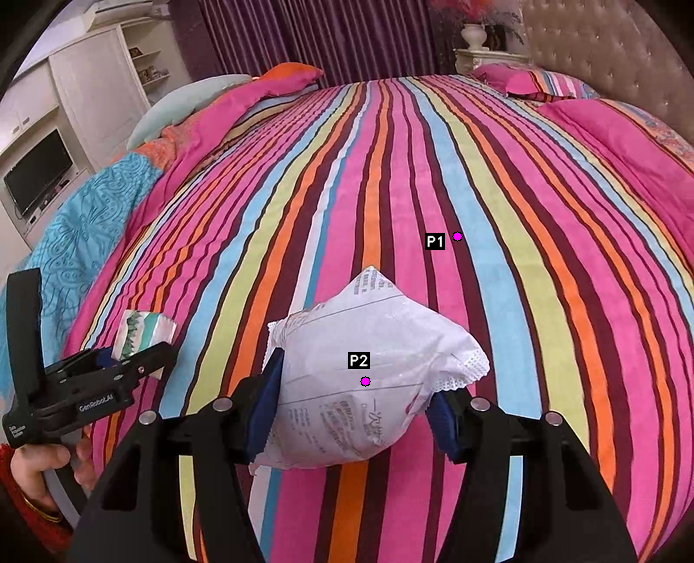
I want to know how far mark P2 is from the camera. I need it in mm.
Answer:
86 millimeters
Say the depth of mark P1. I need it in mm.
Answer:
231 millimeters
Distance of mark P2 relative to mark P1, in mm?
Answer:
190 millimeters
